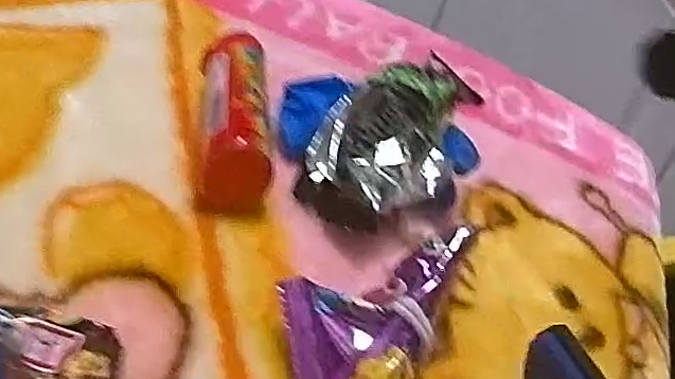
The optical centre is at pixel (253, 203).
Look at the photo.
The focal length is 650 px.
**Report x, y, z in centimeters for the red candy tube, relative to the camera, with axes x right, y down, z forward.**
(-0.9, -1.8, 24.3)

